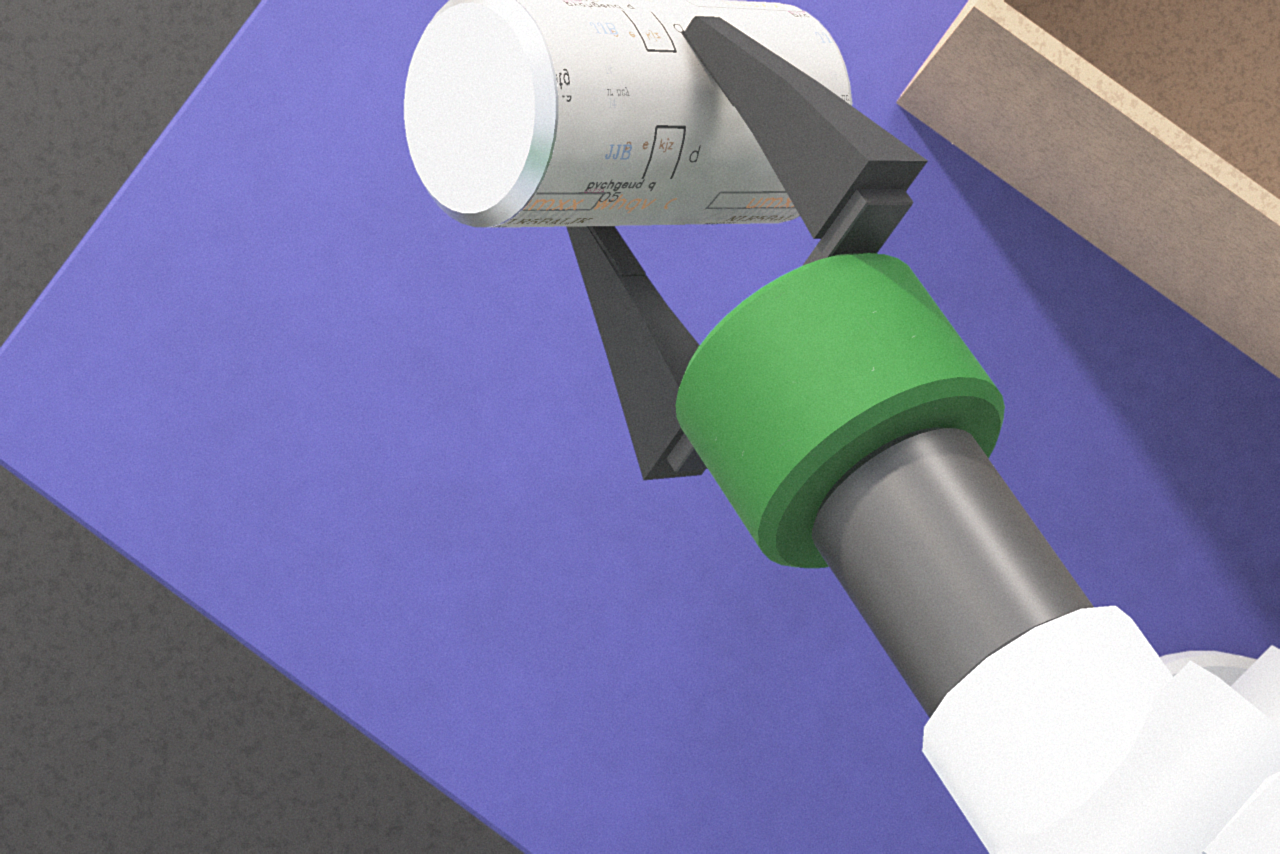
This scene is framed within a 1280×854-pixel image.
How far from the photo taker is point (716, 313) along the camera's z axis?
1132 mm

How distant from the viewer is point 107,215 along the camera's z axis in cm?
112.7

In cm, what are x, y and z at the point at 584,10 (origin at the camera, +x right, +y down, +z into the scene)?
(-1.5, -11.5, 83.4)

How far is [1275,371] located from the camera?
44.44 inches

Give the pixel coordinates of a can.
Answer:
(596, 113)

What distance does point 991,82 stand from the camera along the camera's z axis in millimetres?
996

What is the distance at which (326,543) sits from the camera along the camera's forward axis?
1126 millimetres

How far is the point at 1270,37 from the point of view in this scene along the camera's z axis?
1.136 m

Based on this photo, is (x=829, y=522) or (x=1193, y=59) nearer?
(x=829, y=522)

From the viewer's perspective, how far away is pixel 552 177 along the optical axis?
820 millimetres

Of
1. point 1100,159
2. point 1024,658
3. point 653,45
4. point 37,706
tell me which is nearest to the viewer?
point 1024,658

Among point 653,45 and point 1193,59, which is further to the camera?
point 1193,59

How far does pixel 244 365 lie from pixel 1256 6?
1.324 feet

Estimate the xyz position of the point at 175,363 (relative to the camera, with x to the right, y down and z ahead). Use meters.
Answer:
(-0.174, -0.024, 1.126)

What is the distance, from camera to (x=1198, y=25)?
113.6cm

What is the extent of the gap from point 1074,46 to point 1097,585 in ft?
0.665

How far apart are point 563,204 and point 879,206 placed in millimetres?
92

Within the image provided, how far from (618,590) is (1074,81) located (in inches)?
11.88
